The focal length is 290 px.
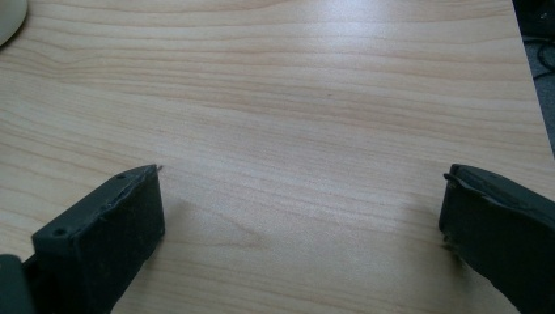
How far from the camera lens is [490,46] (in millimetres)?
133

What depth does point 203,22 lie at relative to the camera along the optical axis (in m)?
0.14

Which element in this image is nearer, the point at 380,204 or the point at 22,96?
the point at 380,204

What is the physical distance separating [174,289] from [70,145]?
7.1 cm

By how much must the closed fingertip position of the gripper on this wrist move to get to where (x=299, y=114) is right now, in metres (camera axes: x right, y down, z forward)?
(0.000, -0.024, 0.005)

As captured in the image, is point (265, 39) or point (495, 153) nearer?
point (495, 153)

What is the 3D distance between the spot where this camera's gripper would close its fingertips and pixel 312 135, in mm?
16

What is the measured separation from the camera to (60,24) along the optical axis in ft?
0.47

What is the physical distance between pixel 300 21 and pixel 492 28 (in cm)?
9.5

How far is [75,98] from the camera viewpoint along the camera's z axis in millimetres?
122

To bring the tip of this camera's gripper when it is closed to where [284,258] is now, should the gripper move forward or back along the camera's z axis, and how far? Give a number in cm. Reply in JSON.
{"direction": "back", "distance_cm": 2.0}

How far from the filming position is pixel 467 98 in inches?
4.72

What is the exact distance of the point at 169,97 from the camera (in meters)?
0.12

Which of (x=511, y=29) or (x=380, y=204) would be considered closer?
(x=380, y=204)

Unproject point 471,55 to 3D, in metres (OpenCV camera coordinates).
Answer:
(0.090, -0.047, 0.131)

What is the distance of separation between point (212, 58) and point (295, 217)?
8.3cm

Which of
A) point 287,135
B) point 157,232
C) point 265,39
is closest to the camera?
point 157,232

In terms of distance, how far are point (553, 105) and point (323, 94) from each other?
0.10 meters

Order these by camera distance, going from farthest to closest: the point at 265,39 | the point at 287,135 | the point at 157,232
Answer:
the point at 265,39 → the point at 287,135 → the point at 157,232

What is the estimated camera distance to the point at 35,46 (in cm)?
13.6

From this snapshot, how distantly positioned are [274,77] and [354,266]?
82 mm

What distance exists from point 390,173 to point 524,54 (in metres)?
0.09

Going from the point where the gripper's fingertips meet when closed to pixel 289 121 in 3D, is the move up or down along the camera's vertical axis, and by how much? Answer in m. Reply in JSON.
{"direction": "up", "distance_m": 0.021}

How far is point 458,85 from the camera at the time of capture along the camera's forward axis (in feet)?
0.40

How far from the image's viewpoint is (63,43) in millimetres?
136

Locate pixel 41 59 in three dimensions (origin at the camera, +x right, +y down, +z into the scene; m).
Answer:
(-0.110, -0.045, 0.132)

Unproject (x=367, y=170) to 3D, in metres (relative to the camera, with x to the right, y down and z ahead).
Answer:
(0.033, 0.005, 0.105)
